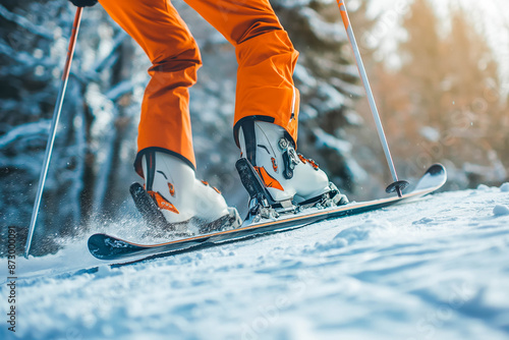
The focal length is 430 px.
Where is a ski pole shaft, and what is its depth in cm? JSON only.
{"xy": [53, 129], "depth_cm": 147.8}
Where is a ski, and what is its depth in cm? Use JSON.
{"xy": [256, 225], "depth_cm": 117.4}
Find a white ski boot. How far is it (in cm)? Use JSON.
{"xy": [283, 165], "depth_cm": 129.2}
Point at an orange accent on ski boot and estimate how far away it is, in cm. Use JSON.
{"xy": [163, 202], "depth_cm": 129.0}
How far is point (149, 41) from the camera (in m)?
1.377
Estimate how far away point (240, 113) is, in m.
1.297
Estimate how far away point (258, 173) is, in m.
1.268
